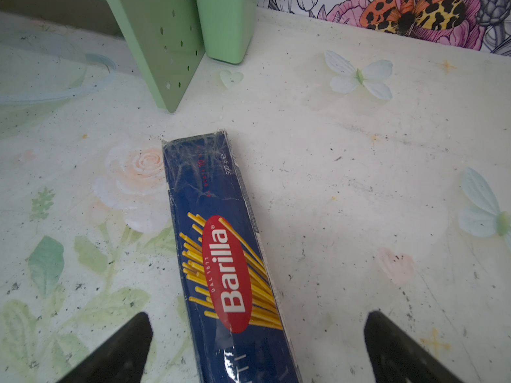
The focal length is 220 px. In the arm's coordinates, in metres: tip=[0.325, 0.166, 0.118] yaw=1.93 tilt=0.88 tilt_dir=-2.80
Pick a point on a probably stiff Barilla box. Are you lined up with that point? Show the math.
Probably stiff Barilla box: at (237, 328)
Going straight down, the gripper lands at: (253, 314)
Gap right in the image ≈ -0.011 m
Gap up in the image ≈ -0.007 m
Image right, in the arm's axes = (cos(yaw), sin(yaw)) = (cos(1.93), sin(1.93)) = (-0.352, 0.936)
Image up, in the arm's axes = (-sin(yaw), cos(yaw)) = (-0.936, -0.352)
Move = gap right * image right + gap up * image up = -0.011 * (-0.352, 0.936) + (-0.007) * (-0.936, -0.352) = (0.010, -0.008) m
Goal = tip + move = (0.325, 0.166) + (0.010, -0.008) = (0.335, 0.158) m
Distance to move = sqrt(0.010^2 + (-0.008)^2) = 0.013 m
Lined up (within 0.02 m)? 0.013 < 0.02, so yes
